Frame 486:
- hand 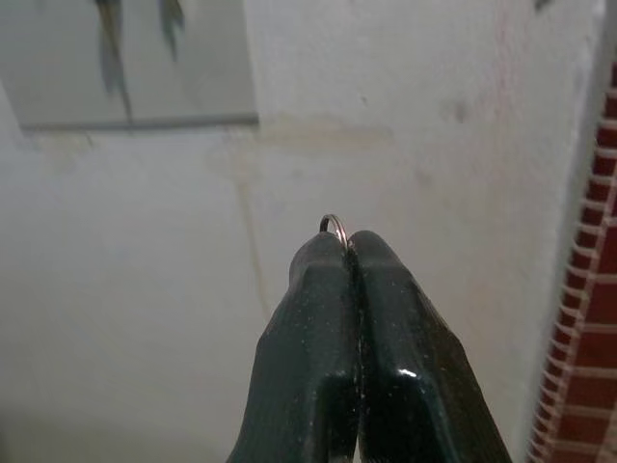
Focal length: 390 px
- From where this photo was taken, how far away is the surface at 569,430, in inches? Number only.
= 14.2
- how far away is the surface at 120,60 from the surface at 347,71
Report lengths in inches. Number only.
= 8.3
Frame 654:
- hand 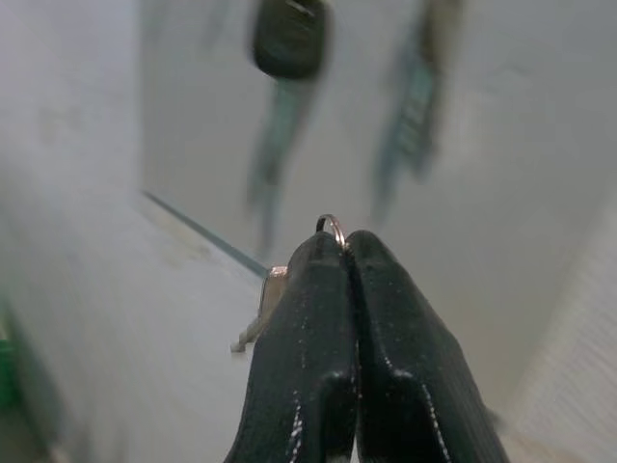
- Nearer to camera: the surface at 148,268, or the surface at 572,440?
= surface at 572,440
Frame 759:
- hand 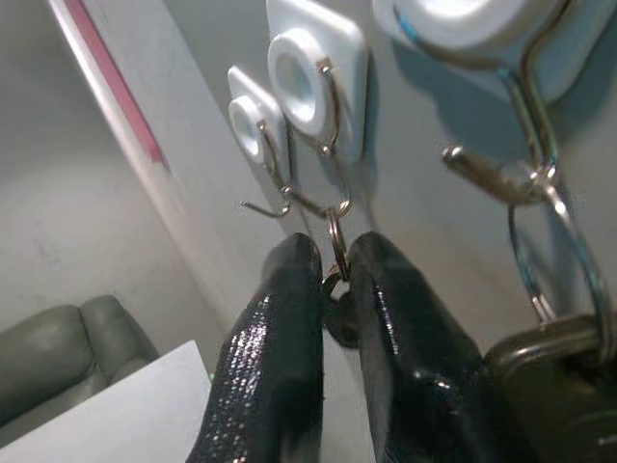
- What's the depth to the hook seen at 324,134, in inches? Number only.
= 4.4
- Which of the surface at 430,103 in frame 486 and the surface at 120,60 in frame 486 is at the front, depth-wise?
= surface at 430,103 in frame 486
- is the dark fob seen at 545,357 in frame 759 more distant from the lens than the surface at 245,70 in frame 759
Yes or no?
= no
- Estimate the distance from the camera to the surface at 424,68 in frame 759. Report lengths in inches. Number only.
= 3.1
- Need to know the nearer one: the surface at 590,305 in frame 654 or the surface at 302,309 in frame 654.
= surface at 302,309 in frame 654
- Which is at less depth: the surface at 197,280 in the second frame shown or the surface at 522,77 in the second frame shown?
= surface at 522,77 in the second frame shown
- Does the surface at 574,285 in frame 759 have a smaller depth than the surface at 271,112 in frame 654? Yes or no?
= yes
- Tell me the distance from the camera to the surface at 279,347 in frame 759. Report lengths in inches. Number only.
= 2.4
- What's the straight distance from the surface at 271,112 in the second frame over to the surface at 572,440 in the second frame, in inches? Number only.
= 6.6
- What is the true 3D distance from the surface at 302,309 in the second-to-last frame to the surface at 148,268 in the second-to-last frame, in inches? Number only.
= 11.1
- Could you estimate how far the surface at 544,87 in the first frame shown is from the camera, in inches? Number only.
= 11.0
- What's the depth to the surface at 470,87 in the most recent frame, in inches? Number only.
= 2.7
